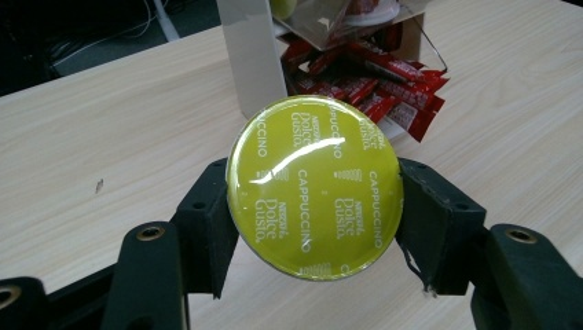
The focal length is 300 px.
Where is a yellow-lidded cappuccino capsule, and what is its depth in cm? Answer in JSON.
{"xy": [314, 194], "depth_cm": 8.3}
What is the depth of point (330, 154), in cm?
8.6
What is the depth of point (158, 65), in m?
0.408
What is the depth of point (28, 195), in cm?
27.6
